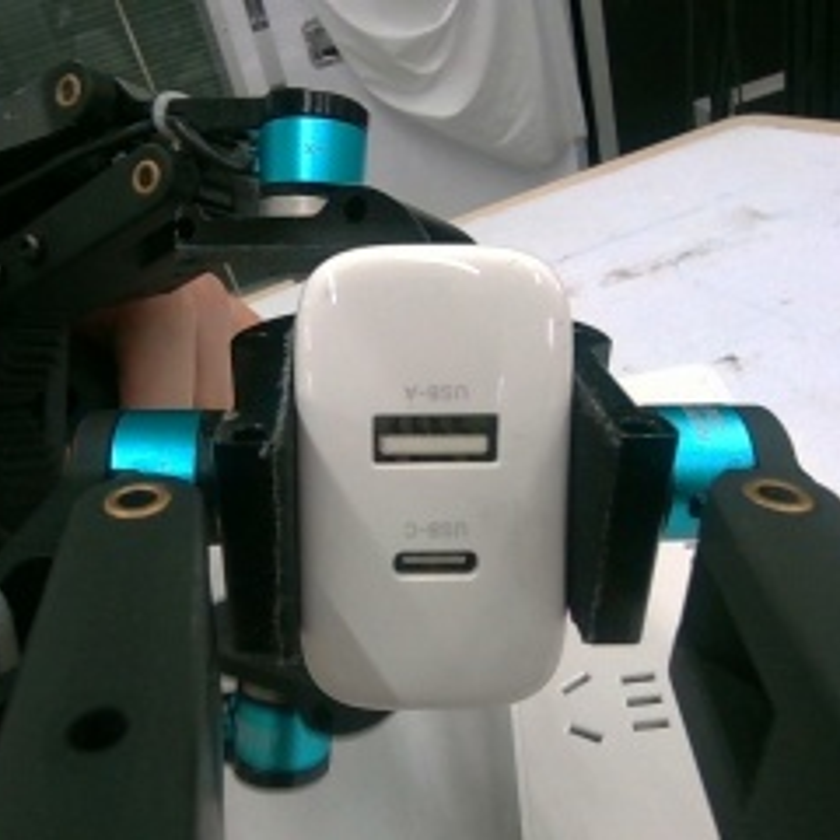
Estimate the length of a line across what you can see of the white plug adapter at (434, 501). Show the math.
Physical span ≈ 5.5 cm
Endpoints: (434, 246), (434, 705)
Span in the image = 705 − 246 = 459 px
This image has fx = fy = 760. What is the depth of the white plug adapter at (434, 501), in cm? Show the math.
Distance from the camera = focal length × physical span / span in the image = 760 × 5.5 / 459 = 9.1 cm
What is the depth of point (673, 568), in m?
0.203
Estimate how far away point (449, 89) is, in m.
1.636
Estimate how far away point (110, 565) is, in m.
0.066
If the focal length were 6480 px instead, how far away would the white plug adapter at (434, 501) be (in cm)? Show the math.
Distance from the camera = focal length × physical span / span in the image = 6480 × 5.5 / 459 = 77.6 cm
